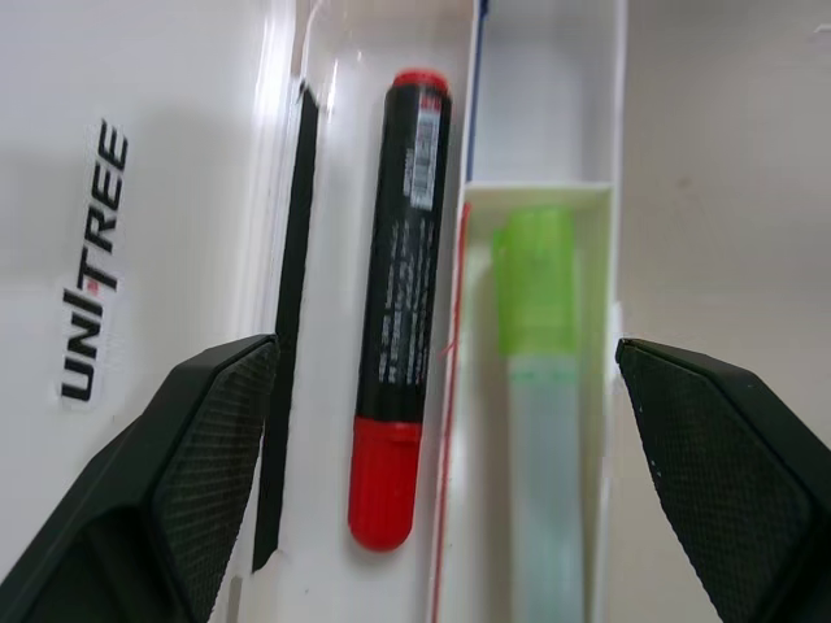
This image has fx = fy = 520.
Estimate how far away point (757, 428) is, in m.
0.065
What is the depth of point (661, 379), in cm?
8.6
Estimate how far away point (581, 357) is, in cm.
13.2
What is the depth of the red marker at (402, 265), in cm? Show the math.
Physical size ≈ 13.4 cm
Opposite edges: (376, 551), (421, 70)
Size in pixels = sqrt((421 - 376)^2 + (551 - 70)^2) = 483 px
Distance = focal length * physical size / size in pixels = 520 * 13.4 / 483 = 14.4 cm
